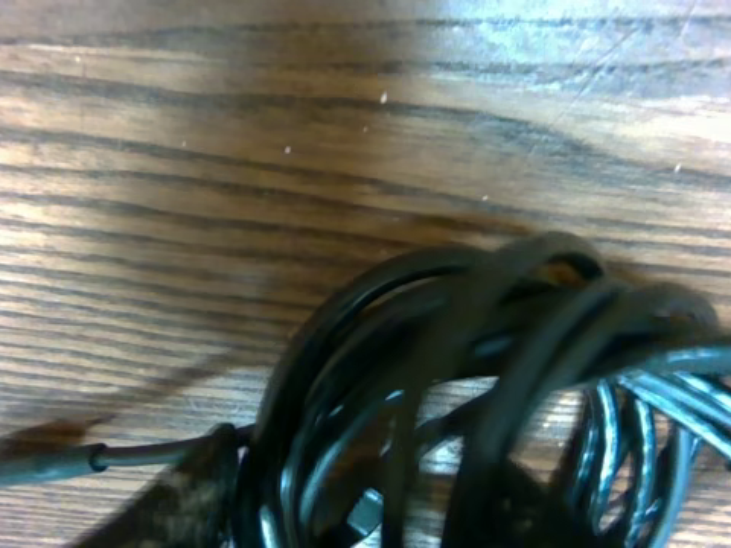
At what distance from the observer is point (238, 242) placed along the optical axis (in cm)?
9.8

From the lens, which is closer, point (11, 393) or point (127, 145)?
point (127, 145)

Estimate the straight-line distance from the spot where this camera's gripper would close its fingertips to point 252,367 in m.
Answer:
0.030

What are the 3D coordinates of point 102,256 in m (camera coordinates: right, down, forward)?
(-0.054, -0.004, 0.100)

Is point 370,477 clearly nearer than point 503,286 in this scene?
No

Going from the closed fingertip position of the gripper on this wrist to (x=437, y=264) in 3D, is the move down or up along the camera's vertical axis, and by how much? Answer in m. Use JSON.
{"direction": "up", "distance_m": 0.036}

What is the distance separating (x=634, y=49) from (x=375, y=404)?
0.254 ft

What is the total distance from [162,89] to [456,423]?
0.088 meters

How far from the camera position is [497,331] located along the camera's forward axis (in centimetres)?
9.2

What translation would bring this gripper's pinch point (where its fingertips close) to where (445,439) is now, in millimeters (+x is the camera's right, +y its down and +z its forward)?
(21, 3, 17)

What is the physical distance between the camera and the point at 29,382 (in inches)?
4.43

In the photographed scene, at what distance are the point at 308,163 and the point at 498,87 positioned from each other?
3.6 centimetres

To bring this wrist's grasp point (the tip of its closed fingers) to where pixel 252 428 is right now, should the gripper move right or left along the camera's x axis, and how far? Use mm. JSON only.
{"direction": "left", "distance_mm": 21}

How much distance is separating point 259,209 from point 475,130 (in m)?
0.043

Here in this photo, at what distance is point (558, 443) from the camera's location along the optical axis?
11.7 cm

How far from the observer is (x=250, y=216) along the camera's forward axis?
0.316ft

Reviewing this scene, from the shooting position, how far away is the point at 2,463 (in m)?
0.120

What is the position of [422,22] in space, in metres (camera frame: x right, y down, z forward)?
(0.010, -0.042, 0.083)

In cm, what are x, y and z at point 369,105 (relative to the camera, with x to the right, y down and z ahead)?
(0.1, -3.0, 8.8)

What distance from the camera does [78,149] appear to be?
0.092 meters

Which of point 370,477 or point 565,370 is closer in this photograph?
point 565,370

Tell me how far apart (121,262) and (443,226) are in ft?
0.217

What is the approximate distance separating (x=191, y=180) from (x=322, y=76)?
0.031 metres

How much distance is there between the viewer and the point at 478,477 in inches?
3.05

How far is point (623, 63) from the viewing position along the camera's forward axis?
0.279ft
